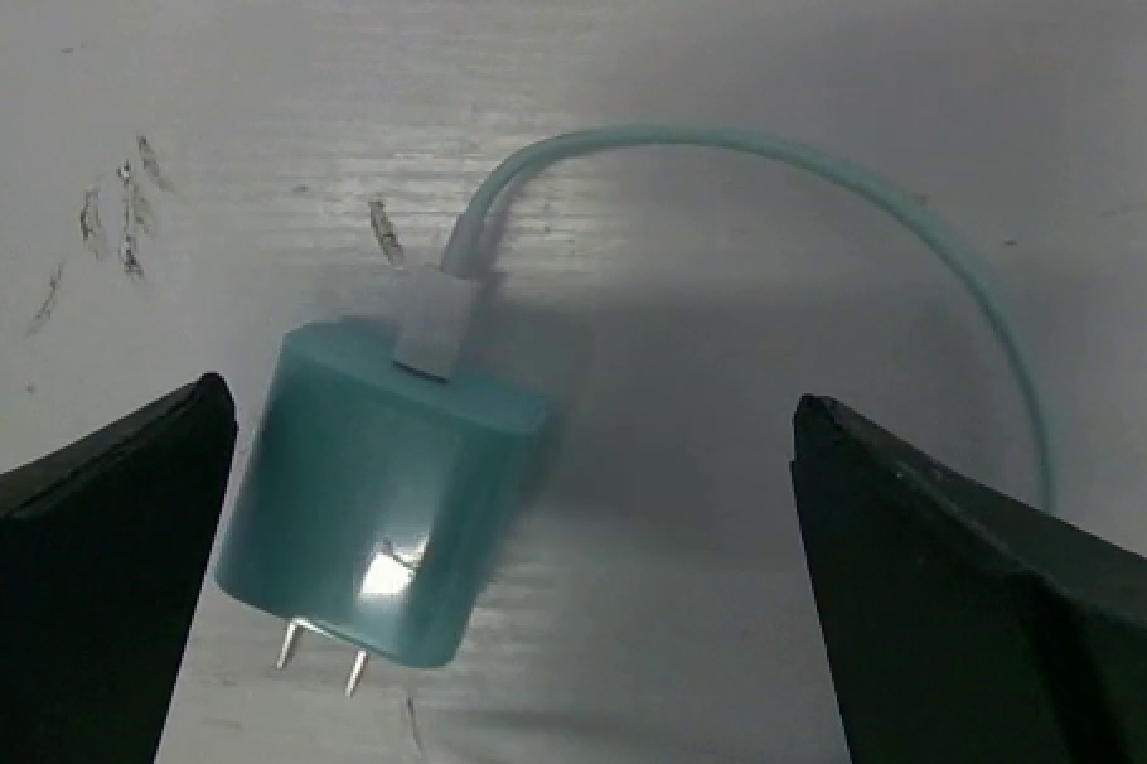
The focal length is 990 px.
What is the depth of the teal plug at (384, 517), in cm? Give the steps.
True span ≈ 4.1 cm
Edges: (249, 477), (498, 551)
Span in pixels = √((498 − 249)² + (551 − 477)²) = 260 px
Depth = focal length × true span ÷ span in pixels = 990 × 4.1 ÷ 260 = 15.6 cm
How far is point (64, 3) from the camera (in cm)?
17.5
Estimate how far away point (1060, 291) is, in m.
0.162
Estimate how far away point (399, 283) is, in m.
0.174
